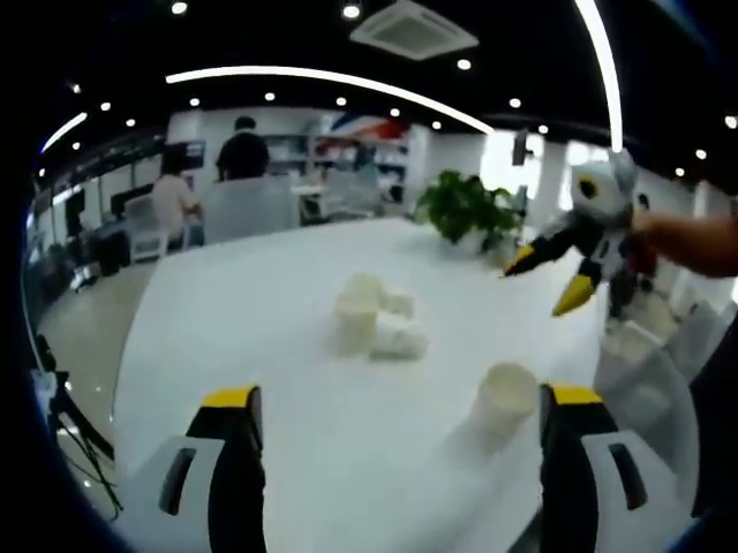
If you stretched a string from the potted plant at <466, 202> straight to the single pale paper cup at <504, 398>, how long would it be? around 65.4cm
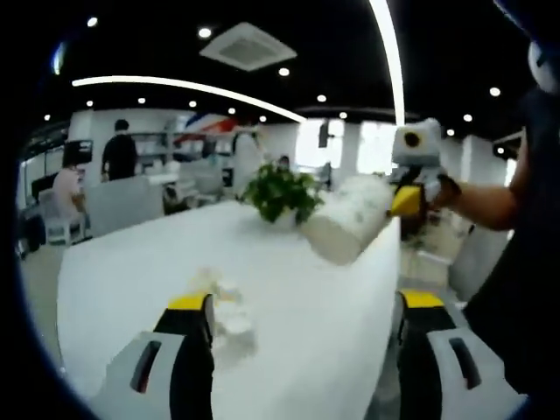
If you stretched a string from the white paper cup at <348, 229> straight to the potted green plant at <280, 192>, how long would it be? around 65.9cm
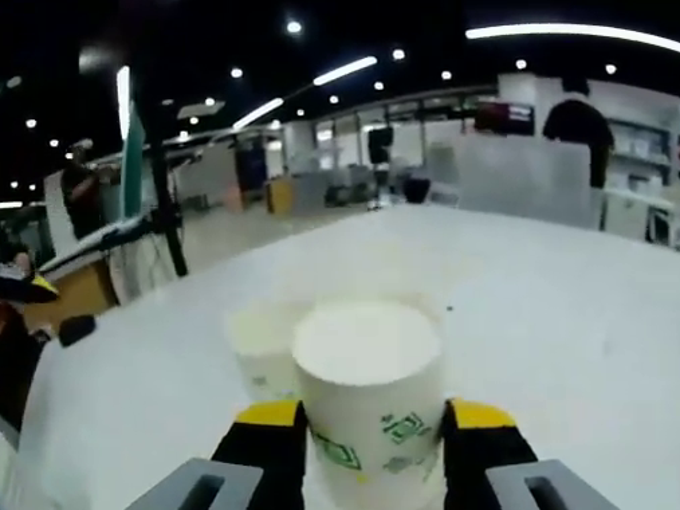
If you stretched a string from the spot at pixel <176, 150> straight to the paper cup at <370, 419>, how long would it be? around 695.1cm
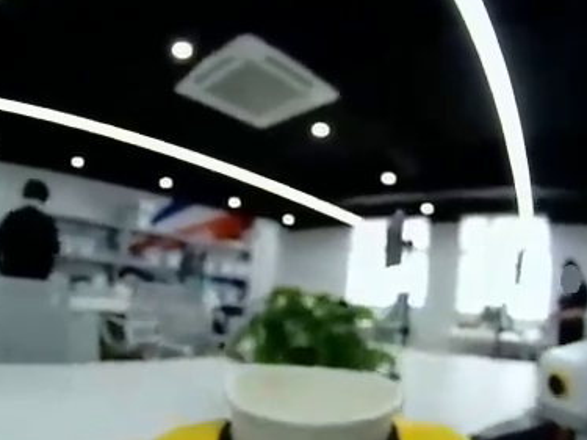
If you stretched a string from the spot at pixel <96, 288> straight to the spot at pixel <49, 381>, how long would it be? around 431.2cm
